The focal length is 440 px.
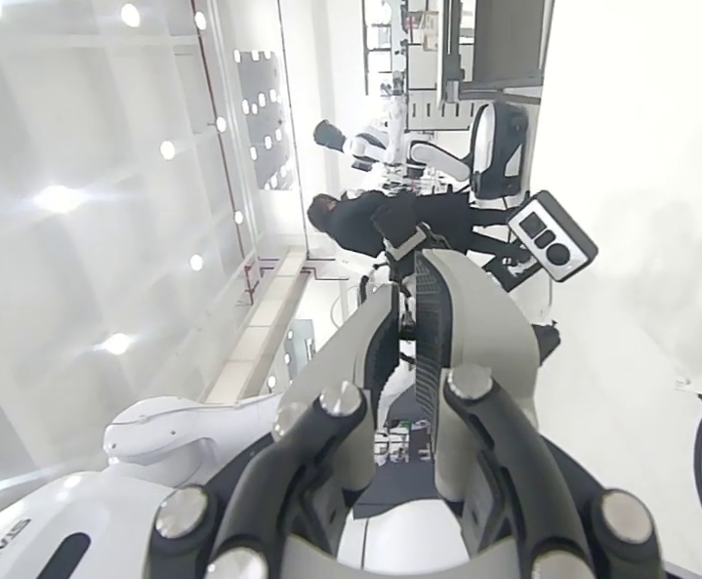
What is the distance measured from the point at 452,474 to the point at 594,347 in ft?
7.068

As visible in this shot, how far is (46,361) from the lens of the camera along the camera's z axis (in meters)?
5.198

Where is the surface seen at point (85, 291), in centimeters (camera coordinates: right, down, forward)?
(-306.3, 1.2, 557.6)

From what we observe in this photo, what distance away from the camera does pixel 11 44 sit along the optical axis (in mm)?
4907

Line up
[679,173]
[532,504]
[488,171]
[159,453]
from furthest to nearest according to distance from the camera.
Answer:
[488,171], [159,453], [679,173], [532,504]

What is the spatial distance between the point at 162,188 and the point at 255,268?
2110mm

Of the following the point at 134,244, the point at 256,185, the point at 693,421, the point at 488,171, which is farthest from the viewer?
the point at 256,185

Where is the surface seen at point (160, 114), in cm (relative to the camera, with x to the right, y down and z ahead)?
(-265.0, -250.2, 652.4)

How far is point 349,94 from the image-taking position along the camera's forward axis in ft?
23.297

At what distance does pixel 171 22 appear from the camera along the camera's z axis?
6.769 metres

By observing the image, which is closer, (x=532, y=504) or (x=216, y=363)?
(x=532, y=504)

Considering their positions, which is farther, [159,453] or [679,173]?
[159,453]

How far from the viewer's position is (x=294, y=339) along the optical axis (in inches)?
286.90

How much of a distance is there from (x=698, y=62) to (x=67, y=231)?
6.189 metres

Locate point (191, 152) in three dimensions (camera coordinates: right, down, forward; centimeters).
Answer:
(-240.8, -213.6, 706.3)

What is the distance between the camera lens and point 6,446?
4.926 metres

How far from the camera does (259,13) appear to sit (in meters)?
7.053

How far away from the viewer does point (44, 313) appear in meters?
5.189

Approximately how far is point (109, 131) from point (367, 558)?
260.55 inches

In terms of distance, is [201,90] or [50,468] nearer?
[50,468]

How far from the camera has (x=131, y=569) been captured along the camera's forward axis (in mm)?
429

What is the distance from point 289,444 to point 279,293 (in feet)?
24.552

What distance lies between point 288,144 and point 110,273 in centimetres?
352.5
